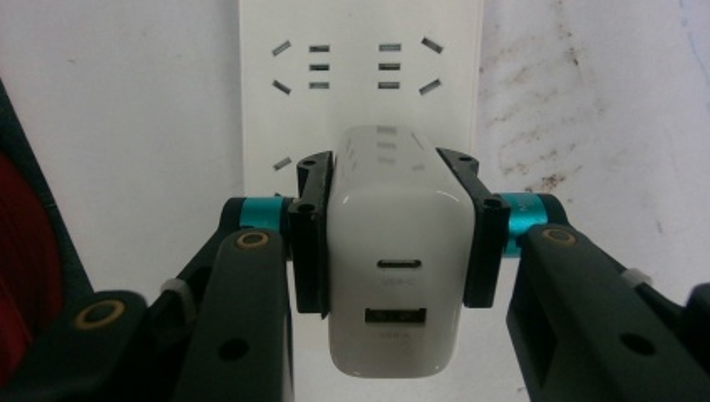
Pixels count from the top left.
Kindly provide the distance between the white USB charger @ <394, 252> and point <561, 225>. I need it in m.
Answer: Close to 0.038 m.
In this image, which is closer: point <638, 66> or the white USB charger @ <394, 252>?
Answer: The white USB charger @ <394, 252>, I think.
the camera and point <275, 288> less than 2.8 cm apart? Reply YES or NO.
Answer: NO
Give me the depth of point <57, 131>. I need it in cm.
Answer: Maybe 18.8 cm.
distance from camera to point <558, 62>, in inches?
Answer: Around 5.6 in.
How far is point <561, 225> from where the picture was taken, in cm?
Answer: I'd estimate 8.0 cm.
